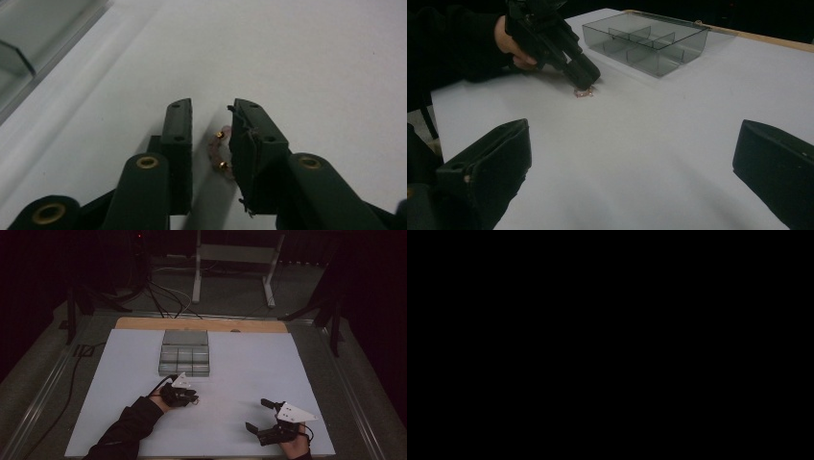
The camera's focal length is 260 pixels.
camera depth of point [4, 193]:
95 millimeters
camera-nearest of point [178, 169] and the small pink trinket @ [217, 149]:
point [178, 169]
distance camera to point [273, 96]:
129 millimeters
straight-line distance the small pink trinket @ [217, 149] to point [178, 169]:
40 millimeters
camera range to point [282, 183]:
70 millimeters
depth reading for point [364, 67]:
144 millimeters
